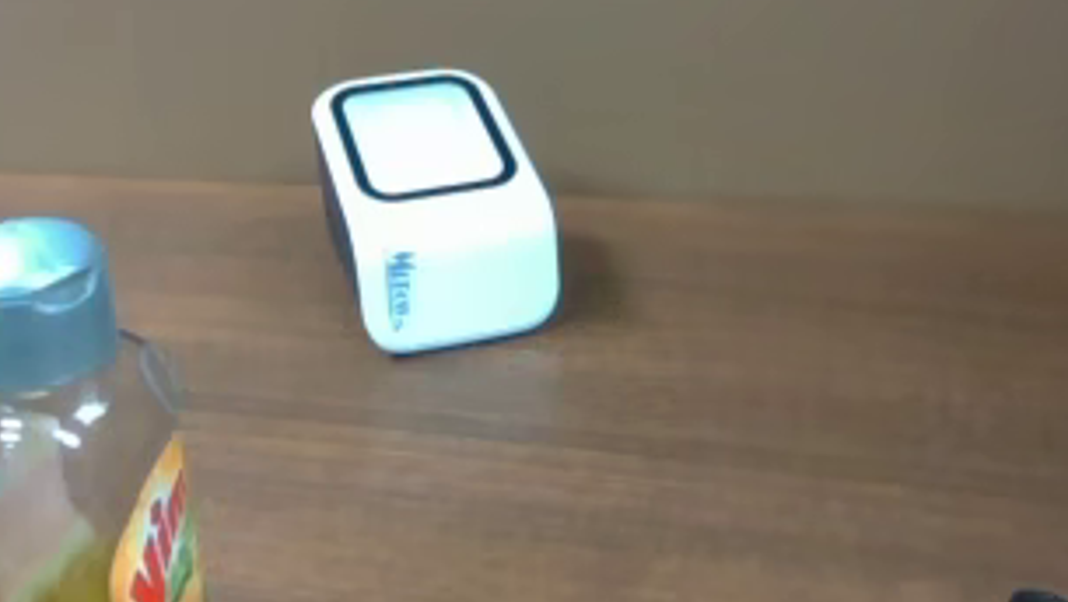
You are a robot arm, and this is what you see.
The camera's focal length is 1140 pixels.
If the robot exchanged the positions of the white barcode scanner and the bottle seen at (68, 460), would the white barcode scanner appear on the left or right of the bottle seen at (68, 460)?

Left.

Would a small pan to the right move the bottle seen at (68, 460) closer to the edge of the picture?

Yes.

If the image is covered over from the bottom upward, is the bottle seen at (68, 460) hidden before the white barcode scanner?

Yes.

